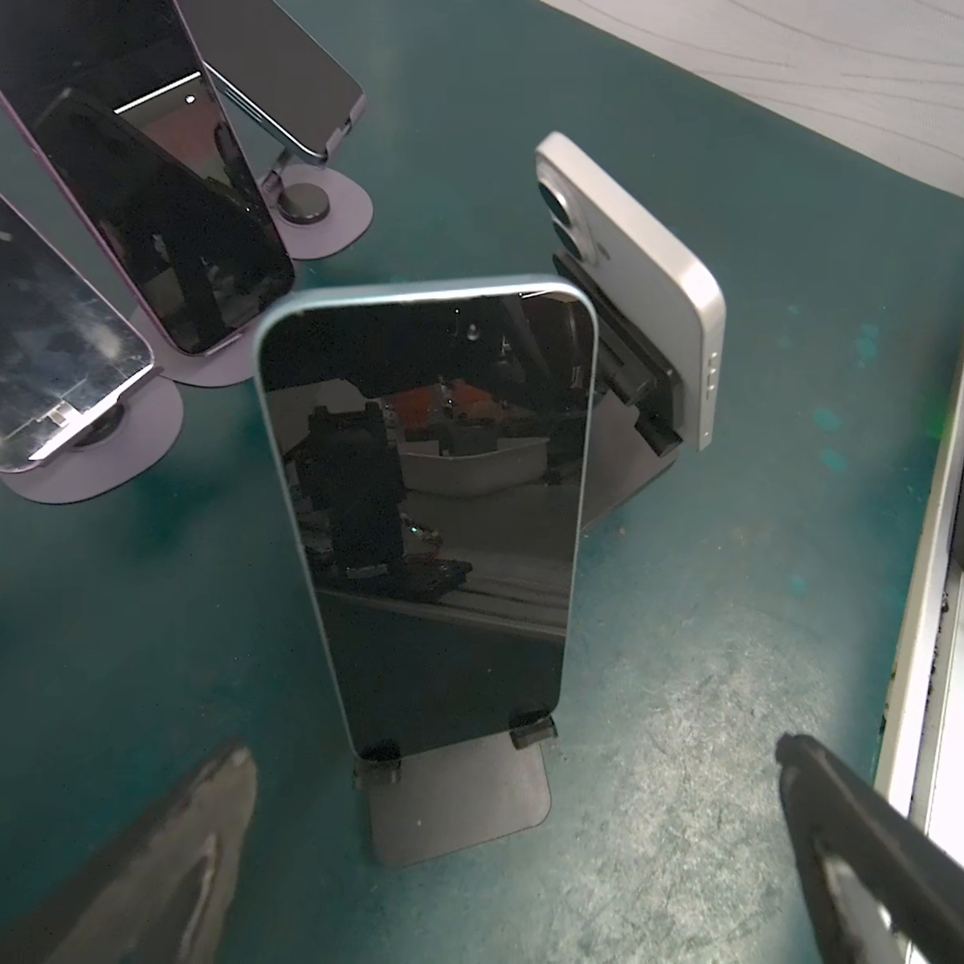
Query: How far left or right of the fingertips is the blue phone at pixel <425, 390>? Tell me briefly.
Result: Should be 0.017 m left.
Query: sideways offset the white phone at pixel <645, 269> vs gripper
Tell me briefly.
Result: Best guess: 0.036 m right.
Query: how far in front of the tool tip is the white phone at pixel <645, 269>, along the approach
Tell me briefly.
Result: Estimated 0.084 m.
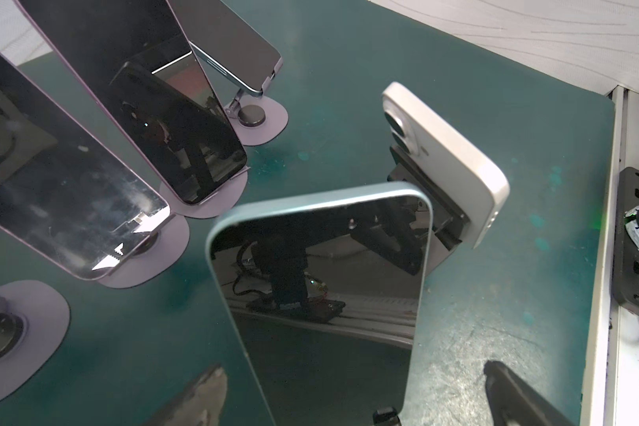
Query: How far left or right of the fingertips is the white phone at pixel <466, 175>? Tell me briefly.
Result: Should be 0.046 m right.
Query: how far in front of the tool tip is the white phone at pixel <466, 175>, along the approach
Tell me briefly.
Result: Estimated 0.043 m.
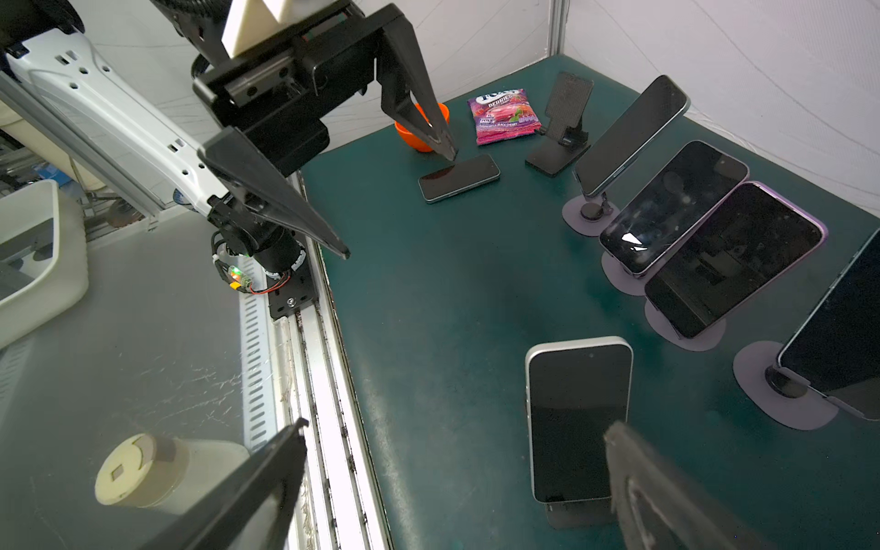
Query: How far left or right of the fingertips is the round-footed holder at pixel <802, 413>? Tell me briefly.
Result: Should be 0.347 m right.
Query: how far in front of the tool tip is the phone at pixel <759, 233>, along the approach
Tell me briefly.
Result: Estimated 0.182 m.
